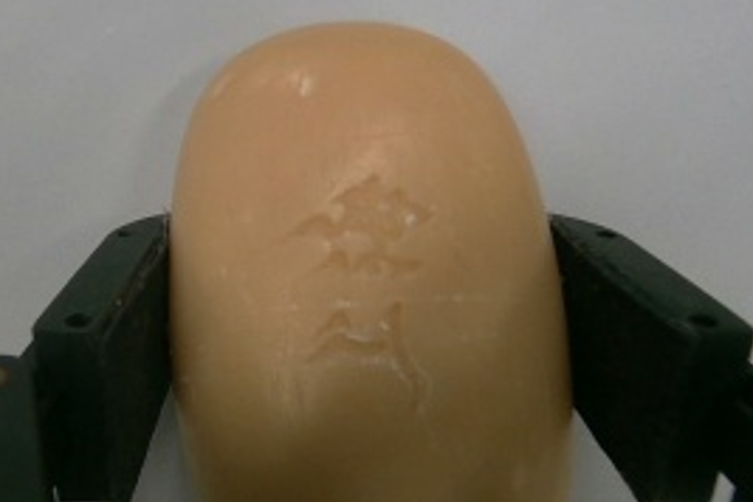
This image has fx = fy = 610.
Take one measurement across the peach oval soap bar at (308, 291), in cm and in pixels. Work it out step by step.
True size ≈ 5.2 cm
Edges: (173, 291), (559, 291)
Size in pixels = 559 - 173 = 386 px
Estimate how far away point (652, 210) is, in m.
0.110
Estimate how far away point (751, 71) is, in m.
0.116
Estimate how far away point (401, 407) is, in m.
0.072
